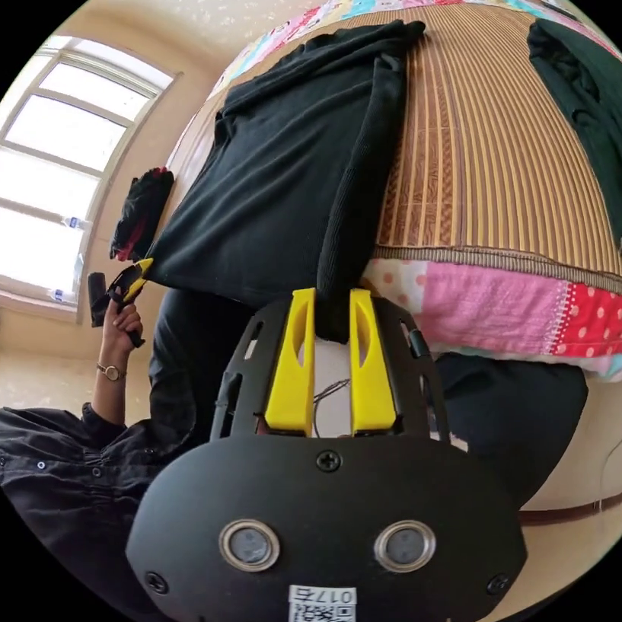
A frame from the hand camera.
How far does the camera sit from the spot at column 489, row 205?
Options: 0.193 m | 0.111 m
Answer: 0.111 m
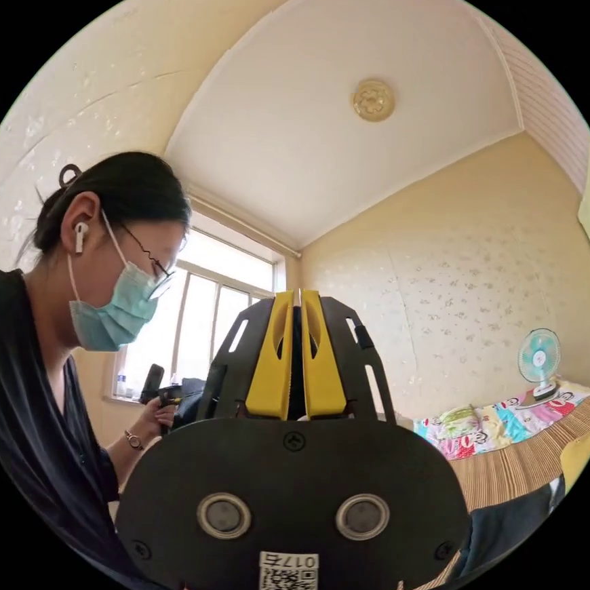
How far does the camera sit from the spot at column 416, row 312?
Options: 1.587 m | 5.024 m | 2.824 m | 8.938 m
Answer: 1.587 m
